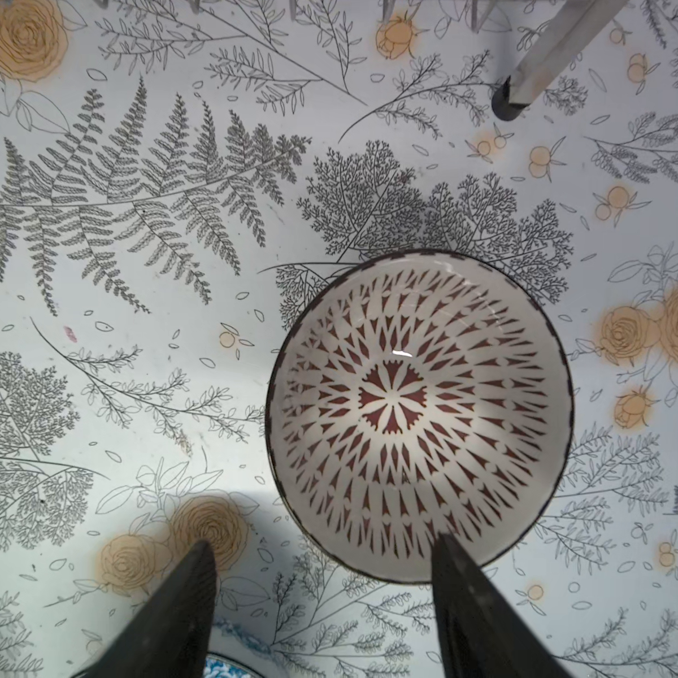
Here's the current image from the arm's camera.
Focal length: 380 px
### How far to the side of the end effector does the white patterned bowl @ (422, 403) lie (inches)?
1.9 inches to the right, roughly.

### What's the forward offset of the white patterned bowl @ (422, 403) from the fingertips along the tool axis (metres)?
0.090 metres or so.

